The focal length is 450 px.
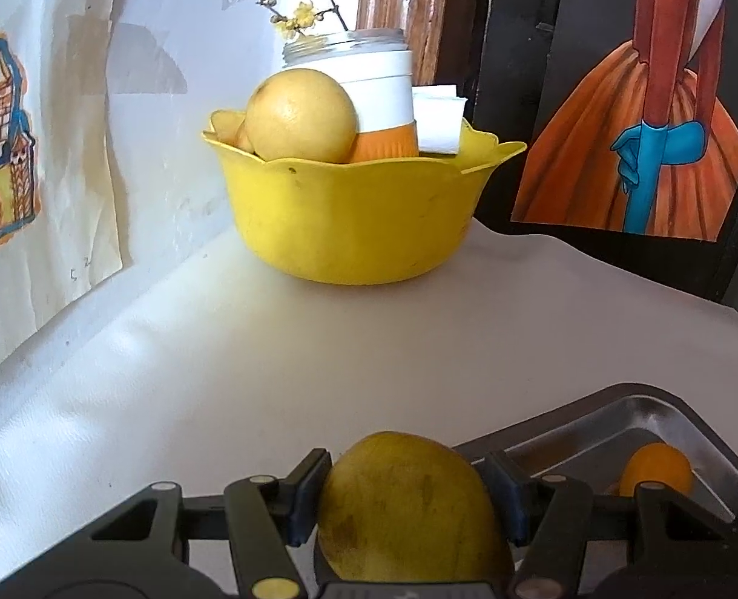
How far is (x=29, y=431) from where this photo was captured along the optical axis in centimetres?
17.0

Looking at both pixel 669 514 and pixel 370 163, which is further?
pixel 370 163

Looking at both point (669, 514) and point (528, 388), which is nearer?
point (669, 514)

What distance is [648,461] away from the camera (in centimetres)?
14.9

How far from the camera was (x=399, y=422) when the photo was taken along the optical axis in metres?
0.202

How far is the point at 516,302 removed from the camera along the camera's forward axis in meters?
0.299

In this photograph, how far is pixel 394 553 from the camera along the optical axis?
0.313 feet

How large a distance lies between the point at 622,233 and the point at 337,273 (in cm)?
67.6

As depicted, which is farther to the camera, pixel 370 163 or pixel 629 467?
pixel 370 163

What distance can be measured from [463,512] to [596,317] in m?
0.243

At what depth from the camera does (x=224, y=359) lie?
23.0 cm

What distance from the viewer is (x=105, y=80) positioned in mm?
202

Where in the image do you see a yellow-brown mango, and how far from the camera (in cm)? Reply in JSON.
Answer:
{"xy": [413, 515], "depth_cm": 10.0}

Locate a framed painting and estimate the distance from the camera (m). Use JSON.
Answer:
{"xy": [663, 83], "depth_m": 0.573}

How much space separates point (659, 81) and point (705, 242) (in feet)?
1.390

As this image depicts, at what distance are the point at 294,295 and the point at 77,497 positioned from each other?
0.585ft

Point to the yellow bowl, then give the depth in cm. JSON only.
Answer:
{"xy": [355, 215], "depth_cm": 23.7}

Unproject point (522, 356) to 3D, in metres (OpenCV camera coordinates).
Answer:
(0.090, 0.033, 0.250)

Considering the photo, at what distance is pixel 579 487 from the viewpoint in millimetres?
95

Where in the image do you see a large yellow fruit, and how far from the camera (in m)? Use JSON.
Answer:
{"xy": [299, 115], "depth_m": 0.199}

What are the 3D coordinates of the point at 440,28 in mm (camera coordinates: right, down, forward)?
(56, -239, 336)
